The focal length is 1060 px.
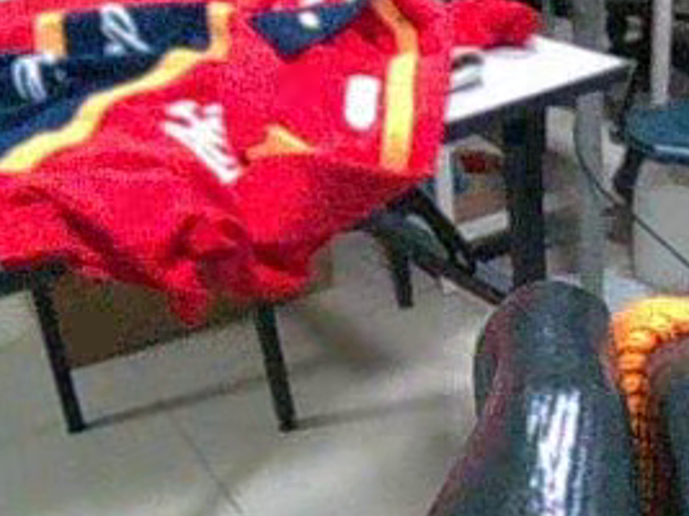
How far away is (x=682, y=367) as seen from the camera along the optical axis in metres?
0.08

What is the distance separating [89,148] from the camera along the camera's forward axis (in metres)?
0.65

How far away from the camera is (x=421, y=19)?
0.81m

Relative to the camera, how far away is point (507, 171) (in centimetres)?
84.9

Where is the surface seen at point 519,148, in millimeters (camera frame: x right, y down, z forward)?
(139, -87, 826)

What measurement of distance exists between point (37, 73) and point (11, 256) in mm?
169

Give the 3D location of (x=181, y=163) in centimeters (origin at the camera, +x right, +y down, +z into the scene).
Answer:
(-9.3, -5.5, 63.7)

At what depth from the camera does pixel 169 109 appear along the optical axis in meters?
0.69

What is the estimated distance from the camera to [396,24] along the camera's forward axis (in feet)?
2.69

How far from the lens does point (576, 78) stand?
79.1 cm

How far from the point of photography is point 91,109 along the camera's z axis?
0.69 m

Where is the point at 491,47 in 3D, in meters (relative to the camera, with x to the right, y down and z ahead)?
(0.120, -0.173, 0.852)

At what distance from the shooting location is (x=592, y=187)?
1441 millimetres
